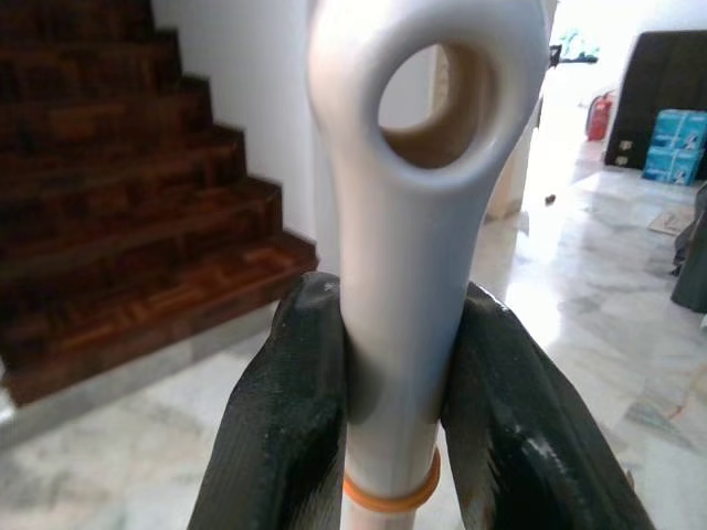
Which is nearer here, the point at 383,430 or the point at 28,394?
the point at 383,430

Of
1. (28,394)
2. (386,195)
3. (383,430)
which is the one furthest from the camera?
(28,394)

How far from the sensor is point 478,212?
0.065 meters

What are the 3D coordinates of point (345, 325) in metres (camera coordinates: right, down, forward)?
(-0.002, 0.010, 0.073)

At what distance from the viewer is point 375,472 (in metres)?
0.092

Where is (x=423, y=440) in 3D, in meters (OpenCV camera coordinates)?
(0.013, 0.035, 0.090)

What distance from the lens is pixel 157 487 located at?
0.908 meters

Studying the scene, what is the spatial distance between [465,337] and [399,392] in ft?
0.049

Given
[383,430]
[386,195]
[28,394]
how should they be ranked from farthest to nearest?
1. [28,394]
2. [383,430]
3. [386,195]

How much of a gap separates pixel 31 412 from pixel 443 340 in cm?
120.1

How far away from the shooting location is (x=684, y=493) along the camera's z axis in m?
0.911

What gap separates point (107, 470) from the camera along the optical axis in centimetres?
93.7

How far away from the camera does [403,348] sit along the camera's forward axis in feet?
0.233

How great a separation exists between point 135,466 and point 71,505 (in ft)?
0.399

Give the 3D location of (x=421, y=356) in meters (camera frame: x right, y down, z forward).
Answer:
(0.010, 0.015, 0.073)

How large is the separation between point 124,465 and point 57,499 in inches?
4.80

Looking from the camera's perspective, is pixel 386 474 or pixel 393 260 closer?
pixel 393 260

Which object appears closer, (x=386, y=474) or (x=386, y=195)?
(x=386, y=195)

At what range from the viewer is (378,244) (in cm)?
6.3

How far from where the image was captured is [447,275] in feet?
0.219

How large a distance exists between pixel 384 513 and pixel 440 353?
0.152 ft

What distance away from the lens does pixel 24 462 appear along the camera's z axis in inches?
37.65
